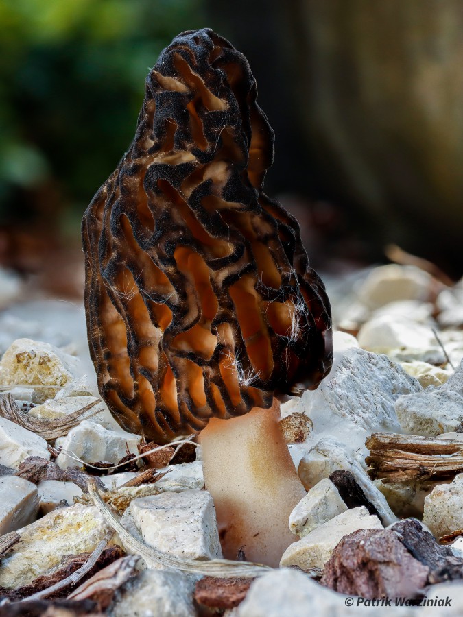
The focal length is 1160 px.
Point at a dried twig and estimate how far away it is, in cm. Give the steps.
Position in the image: (169, 559)
Opposite edges: (88, 491), (261, 575)
Apparent size = sqrt((261 - 88)^2 + (575 - 491)^2) = 192 px
Real size: about 3.3 cm
Distance from the camera = focal length * real size / apparent size = 1160 * 3.3 / 192 = 19.9 cm
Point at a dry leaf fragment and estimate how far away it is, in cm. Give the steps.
Position in the image: (107, 581)
Opposite edges: (70, 599), (140, 557)
Apparent size = sqrt((140 - 70)^2 + (599 - 557)^2) = 82 px
Real size: about 1.3 cm
Distance from the camera = focal length * real size / apparent size = 1160 * 1.3 / 82 = 18.4 cm
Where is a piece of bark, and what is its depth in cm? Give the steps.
Position in the image: (374, 566)
Opposite edges: (328, 561), (427, 573)
Apparent size = sqrt((427 - 328)^2 + (573 - 561)^2) = 100 px
Real size: about 1.6 cm
Distance from the camera = focal length * real size / apparent size = 1160 * 1.6 / 100 = 18.6 cm
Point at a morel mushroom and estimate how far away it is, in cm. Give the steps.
Position in the image: (202, 263)
Opposite edges: (189, 33), (247, 555)
Apparent size = sqrt((247 - 189)^2 + (555 - 33)^2) = 525 px
Real size: about 10.2 cm
Distance from the camera = focal length * real size / apparent size = 1160 * 10.2 / 525 = 22.5 cm
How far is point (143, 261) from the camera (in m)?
0.22
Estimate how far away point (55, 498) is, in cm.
24.1
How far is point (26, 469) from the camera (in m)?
0.24
